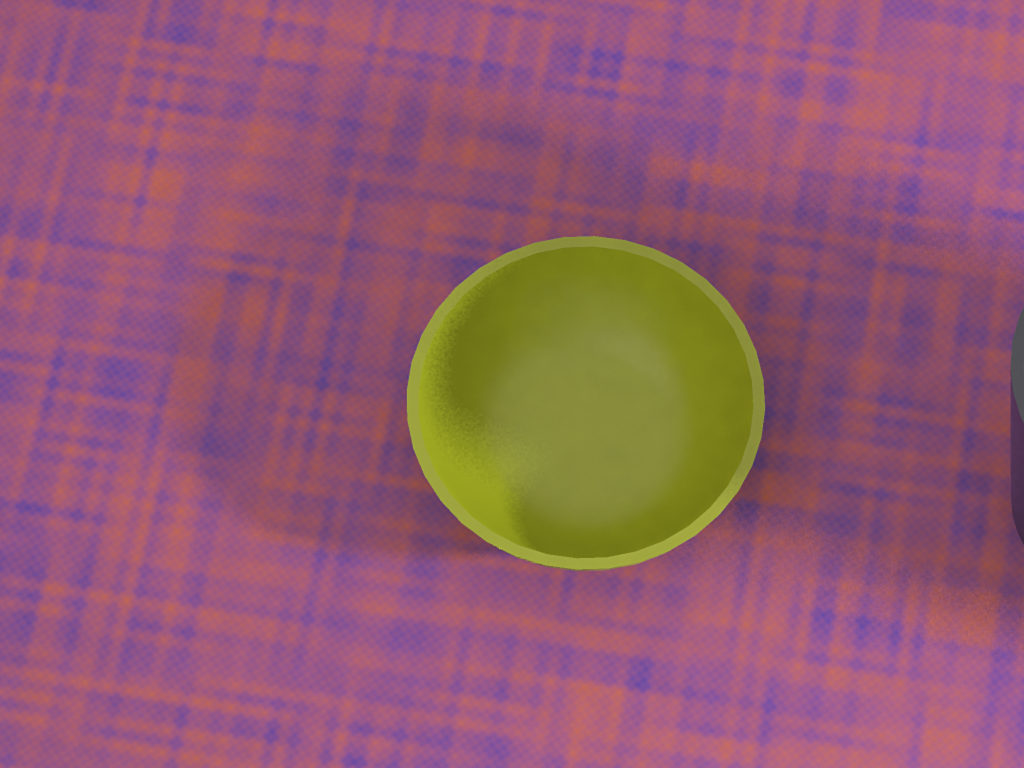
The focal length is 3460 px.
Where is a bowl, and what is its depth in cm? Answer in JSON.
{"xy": [585, 403], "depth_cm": 92.6}
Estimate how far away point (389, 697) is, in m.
0.901
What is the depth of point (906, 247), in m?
0.946
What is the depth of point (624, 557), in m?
0.882
